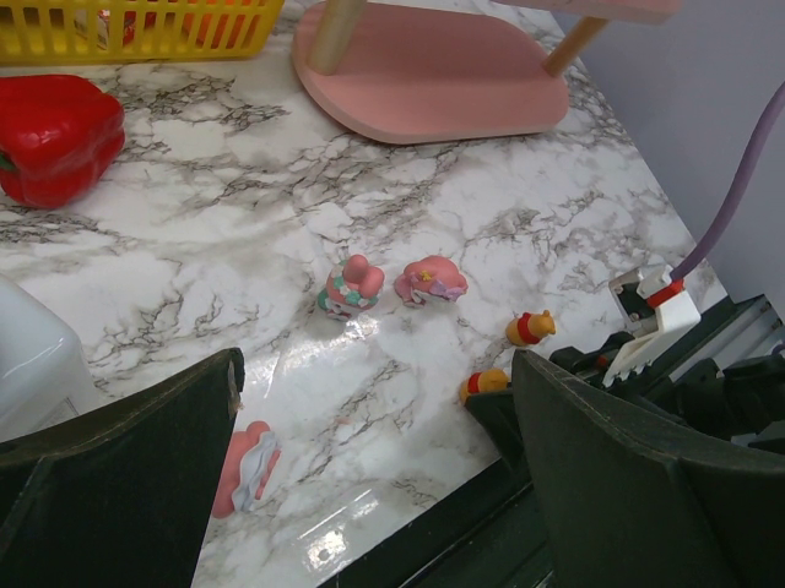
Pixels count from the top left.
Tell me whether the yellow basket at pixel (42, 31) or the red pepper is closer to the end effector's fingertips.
The red pepper.
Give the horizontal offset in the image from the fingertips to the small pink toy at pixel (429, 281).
Right by 35 millimetres.
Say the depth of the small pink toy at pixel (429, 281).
Approx. 397 millimetres.
